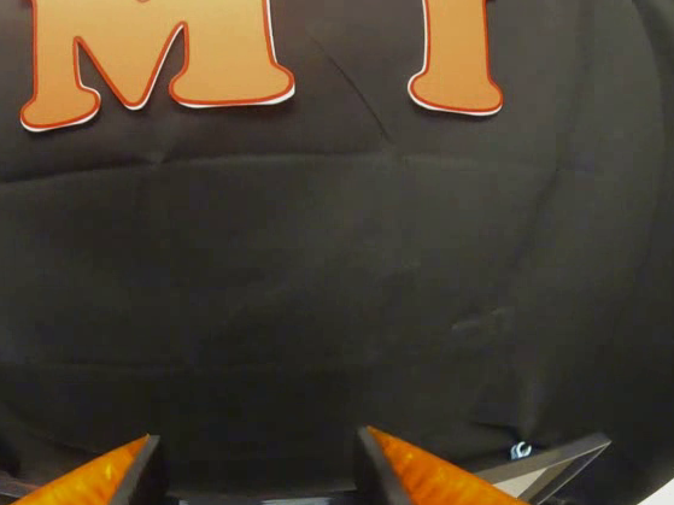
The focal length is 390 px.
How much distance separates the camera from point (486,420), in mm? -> 824
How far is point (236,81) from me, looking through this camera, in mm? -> 425
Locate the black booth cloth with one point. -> (259,289)
